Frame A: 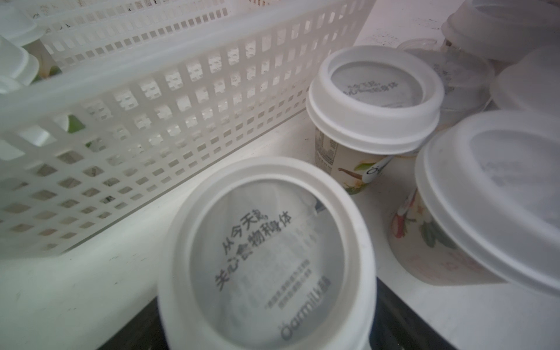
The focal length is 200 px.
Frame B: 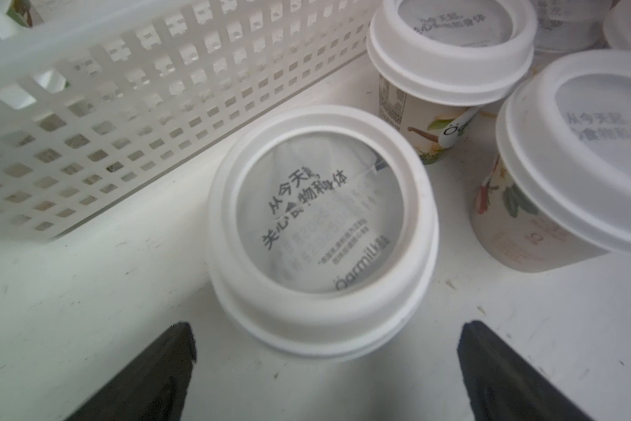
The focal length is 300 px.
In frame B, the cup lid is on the right.
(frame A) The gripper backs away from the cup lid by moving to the left.
